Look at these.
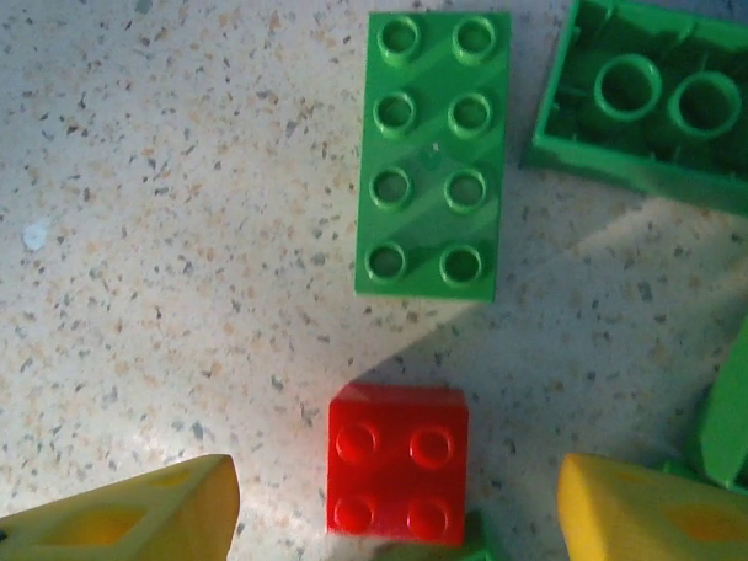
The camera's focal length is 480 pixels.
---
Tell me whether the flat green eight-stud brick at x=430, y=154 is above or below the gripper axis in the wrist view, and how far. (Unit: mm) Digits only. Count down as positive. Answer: -54
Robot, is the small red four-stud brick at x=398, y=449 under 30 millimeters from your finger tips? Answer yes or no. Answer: yes
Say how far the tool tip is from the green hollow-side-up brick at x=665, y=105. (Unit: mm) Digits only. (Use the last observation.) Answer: 95
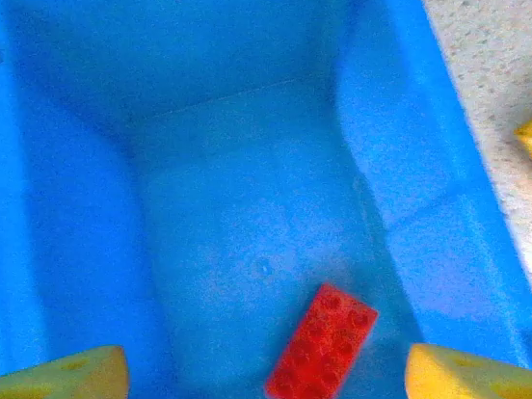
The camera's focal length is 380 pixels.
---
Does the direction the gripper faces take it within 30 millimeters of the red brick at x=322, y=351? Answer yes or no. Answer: no
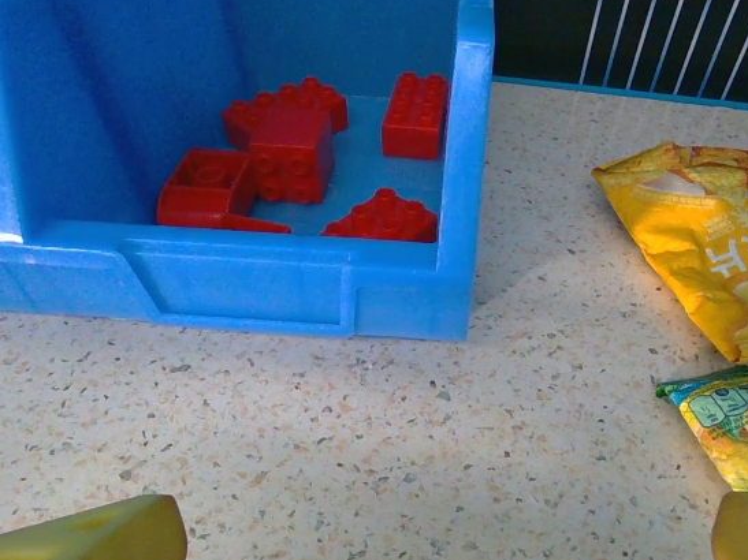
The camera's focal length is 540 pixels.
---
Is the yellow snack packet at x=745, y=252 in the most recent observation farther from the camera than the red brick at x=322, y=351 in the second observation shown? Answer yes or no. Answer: yes
